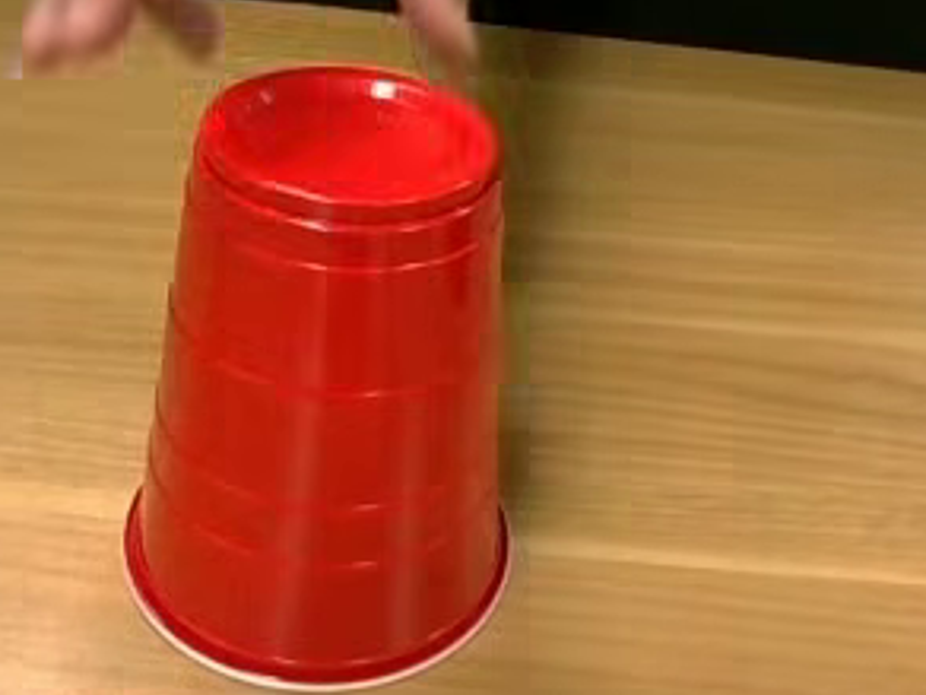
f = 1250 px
how big is the cup at (318, 525) lengthwise
Use a full sentence. -> The estimate for the length of the cup at (318, 525) is 5.3 inches.
Estimate depth: the cup at (318, 525). Use a full sentence. -> The camera's distance to the cup at (318, 525) comes out to 9.9 inches.
Width of the cup at (318, 525) please. Use a full sentence. -> The width across the cup at (318, 525) works out to 2.8 inches.
